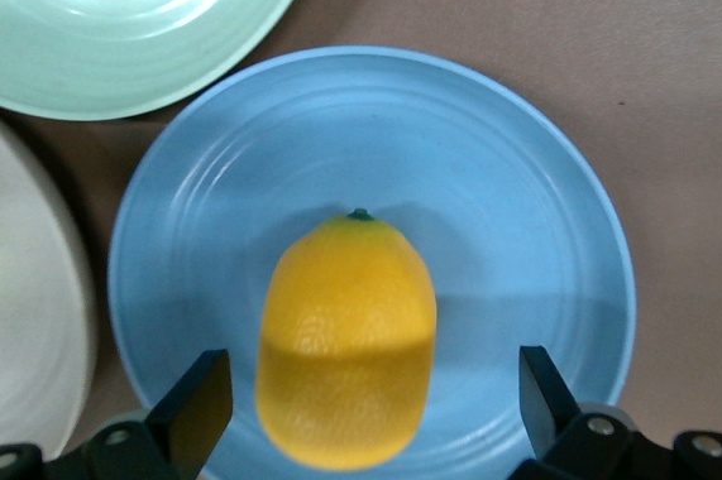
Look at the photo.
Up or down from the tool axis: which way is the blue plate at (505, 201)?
Up.
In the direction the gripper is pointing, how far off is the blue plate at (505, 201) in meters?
0.022 m.
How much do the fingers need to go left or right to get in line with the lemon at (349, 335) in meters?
Left: 0.007 m.
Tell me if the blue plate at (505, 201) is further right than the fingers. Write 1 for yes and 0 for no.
1
